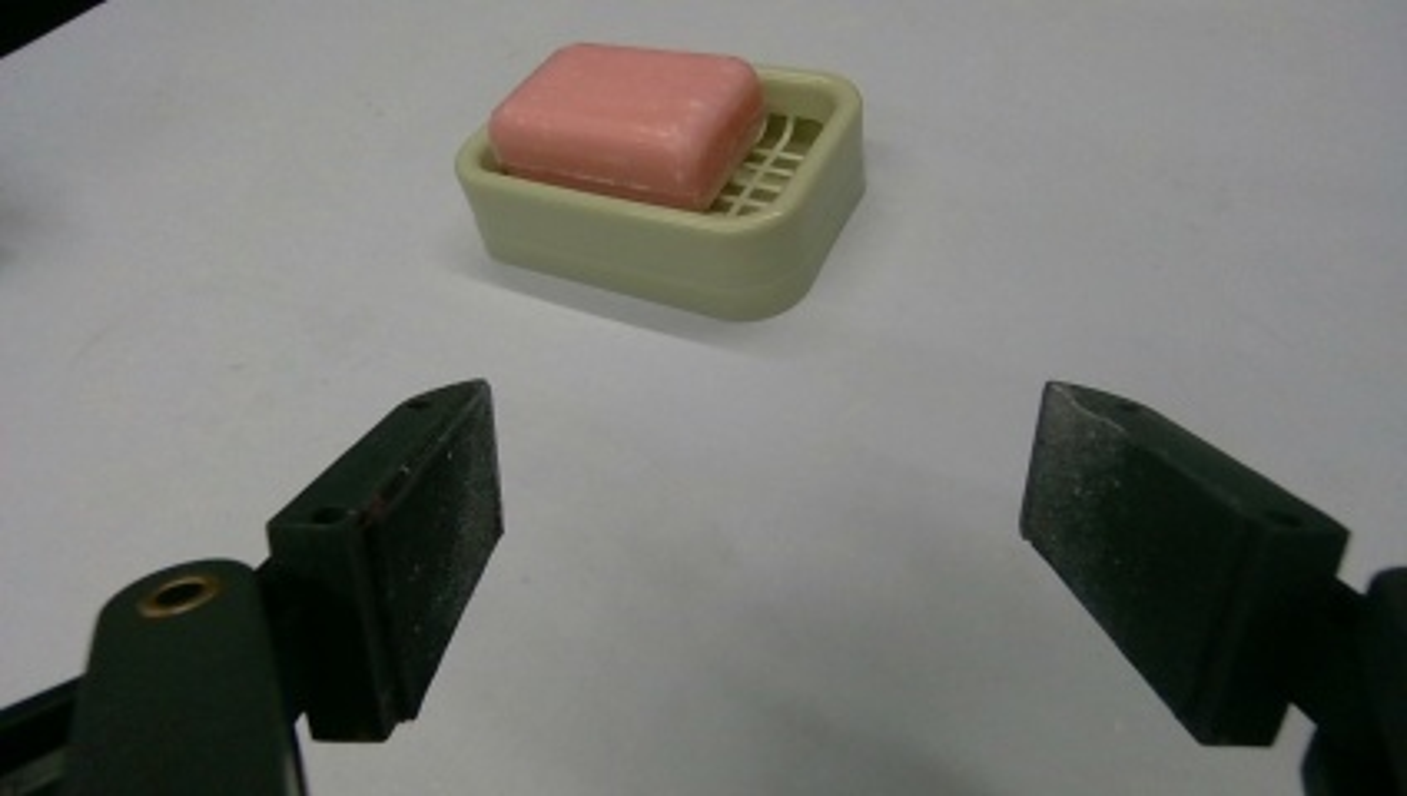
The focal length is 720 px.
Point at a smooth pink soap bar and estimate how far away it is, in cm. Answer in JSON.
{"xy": [628, 124], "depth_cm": 21.3}
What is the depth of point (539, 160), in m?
0.23
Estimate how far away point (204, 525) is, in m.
0.20
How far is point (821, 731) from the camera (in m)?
0.15
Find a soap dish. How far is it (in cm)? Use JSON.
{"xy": [725, 260], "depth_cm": 20.1}
